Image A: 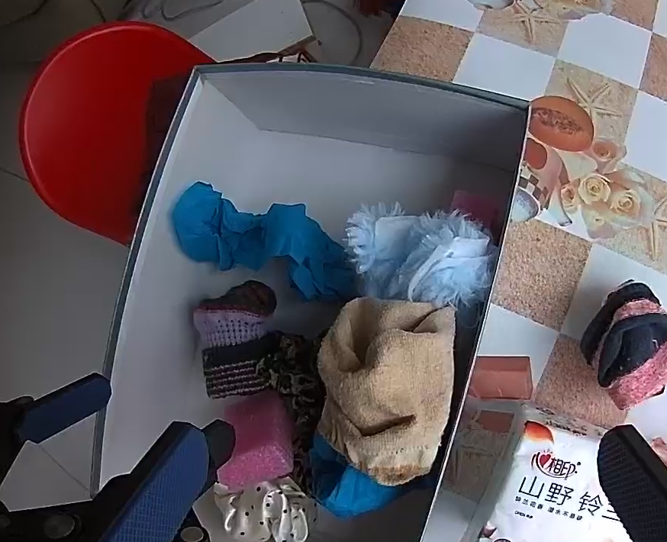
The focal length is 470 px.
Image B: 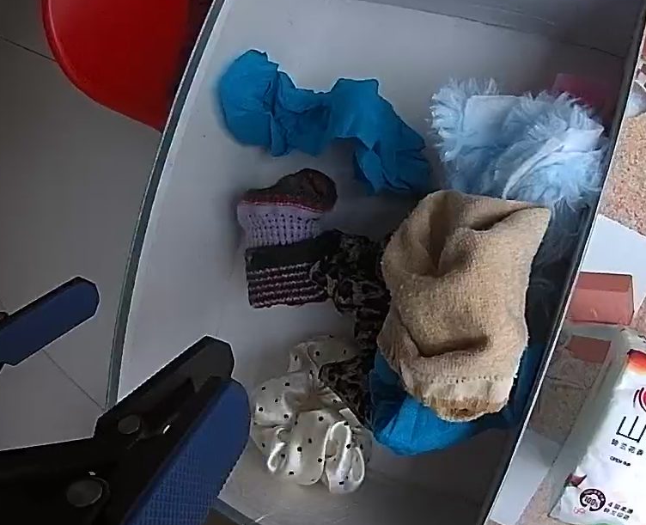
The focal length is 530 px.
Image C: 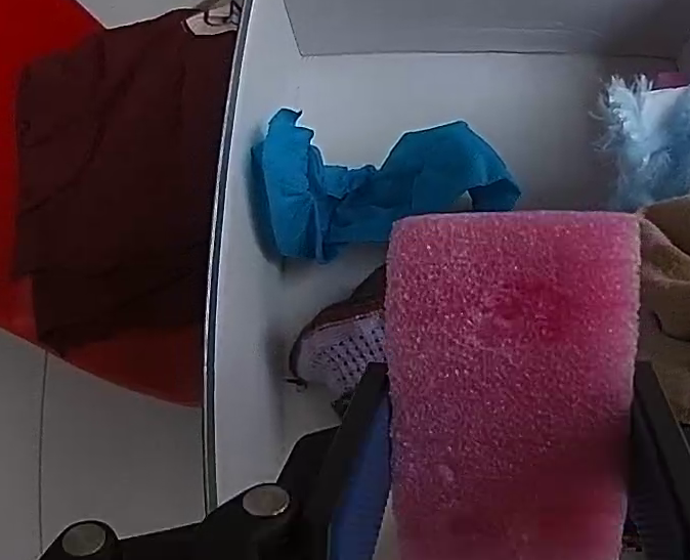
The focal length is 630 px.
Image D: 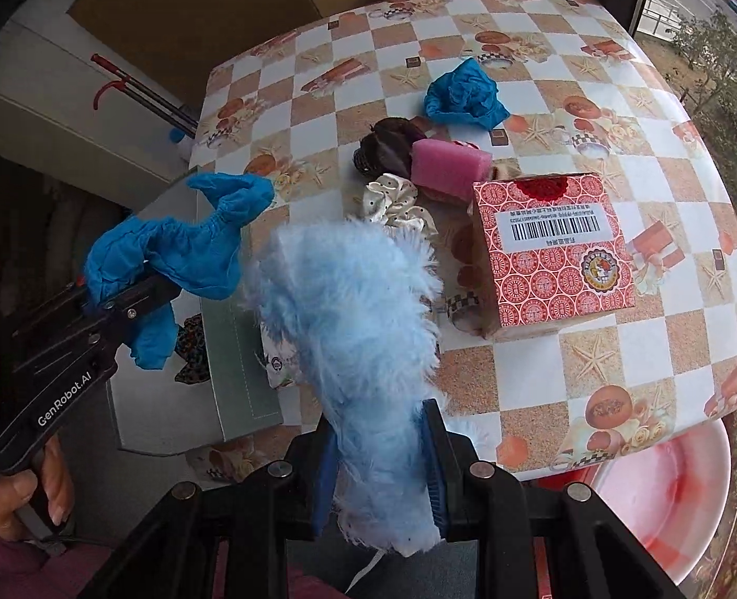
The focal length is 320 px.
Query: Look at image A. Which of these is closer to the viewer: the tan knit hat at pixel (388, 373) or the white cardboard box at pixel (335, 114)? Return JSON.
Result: {"answer": "tan knit hat"}
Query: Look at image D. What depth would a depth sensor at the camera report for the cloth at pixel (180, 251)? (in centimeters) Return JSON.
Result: {"answer_cm": 14.7}
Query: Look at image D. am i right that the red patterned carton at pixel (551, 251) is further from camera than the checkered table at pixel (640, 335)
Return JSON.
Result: {"answer": false}
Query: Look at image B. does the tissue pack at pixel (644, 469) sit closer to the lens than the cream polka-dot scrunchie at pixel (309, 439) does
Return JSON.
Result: {"answer": true}
